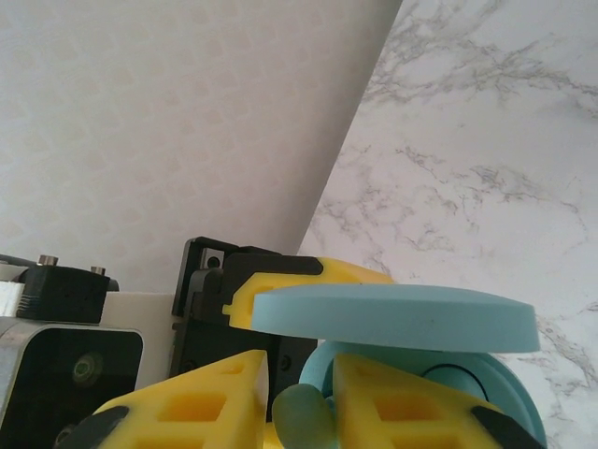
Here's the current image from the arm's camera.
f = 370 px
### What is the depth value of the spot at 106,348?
4.3 inches.

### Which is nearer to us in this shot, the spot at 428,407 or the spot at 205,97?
The spot at 428,407.

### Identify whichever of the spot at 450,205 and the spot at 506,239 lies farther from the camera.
The spot at 450,205.

